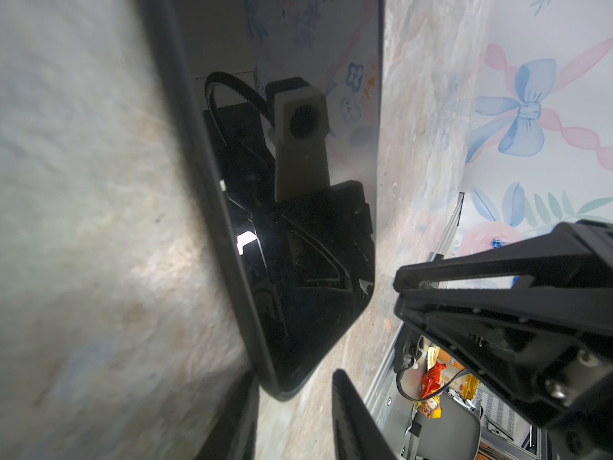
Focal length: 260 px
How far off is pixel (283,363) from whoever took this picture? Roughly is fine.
9 cm
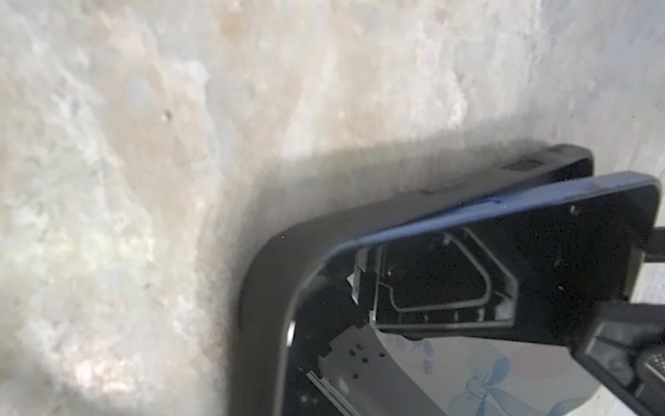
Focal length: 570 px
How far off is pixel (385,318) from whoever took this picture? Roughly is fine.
13 cm
